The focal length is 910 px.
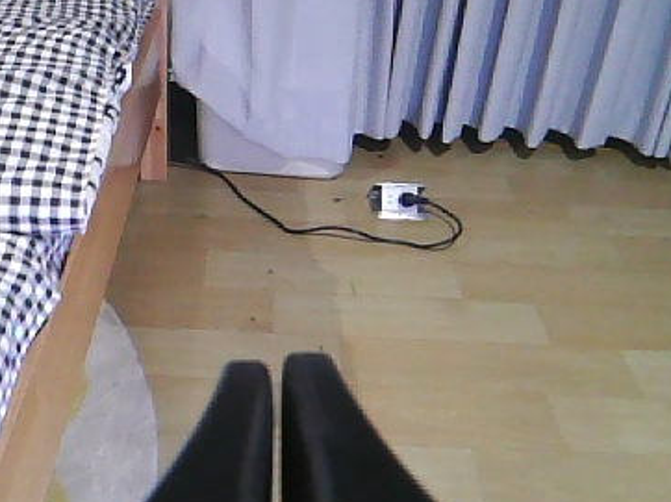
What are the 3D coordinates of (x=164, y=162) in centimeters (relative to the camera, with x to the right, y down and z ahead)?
(-37.6, -19.5, 199.2)

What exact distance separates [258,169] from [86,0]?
2.336ft

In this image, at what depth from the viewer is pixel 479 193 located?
210.8cm

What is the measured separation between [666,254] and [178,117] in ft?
3.547

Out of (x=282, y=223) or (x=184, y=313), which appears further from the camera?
(x=282, y=223)

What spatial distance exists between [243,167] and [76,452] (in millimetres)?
902

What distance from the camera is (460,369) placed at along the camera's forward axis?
159.5cm

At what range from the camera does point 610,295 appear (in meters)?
1.824

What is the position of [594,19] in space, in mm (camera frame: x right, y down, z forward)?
(586, -528, 2118)

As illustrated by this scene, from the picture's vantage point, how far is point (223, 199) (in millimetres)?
1986

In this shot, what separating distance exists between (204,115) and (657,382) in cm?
103.5

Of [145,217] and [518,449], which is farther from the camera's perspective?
[145,217]

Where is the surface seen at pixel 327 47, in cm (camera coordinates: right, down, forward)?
(-1.7, -43.1, 192.6)

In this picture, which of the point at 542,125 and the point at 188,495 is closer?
the point at 188,495

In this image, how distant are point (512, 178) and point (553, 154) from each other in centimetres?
18.8

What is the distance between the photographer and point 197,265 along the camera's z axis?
176.6cm

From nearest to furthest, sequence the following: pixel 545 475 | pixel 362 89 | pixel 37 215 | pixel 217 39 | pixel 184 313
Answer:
pixel 37 215
pixel 545 475
pixel 184 313
pixel 217 39
pixel 362 89

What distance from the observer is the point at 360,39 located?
1.984 meters

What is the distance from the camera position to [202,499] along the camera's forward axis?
85 mm

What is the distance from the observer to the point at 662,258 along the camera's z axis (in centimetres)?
195.5

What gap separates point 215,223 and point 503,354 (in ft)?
2.111

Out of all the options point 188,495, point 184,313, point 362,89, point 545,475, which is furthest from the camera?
point 362,89

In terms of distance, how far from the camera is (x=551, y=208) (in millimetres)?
2089
